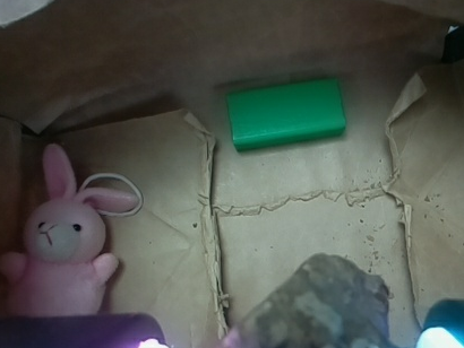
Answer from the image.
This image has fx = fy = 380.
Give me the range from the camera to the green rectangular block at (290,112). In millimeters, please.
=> approx. 207mm
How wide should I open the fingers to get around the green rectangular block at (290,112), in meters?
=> approx. 0.032m
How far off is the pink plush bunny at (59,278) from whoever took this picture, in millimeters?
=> approx. 185mm
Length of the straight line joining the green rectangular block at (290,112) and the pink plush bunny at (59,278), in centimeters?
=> approx. 14.9cm
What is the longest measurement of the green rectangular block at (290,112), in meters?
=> approx. 0.061m
